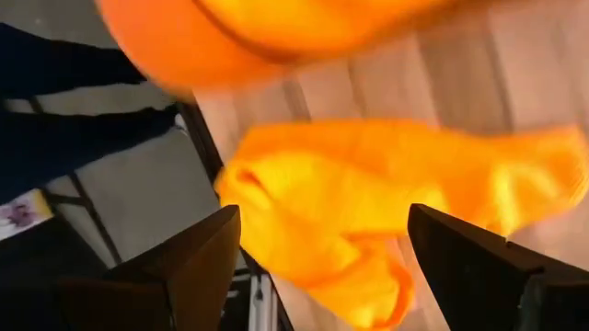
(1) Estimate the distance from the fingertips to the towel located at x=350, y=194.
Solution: 109 mm
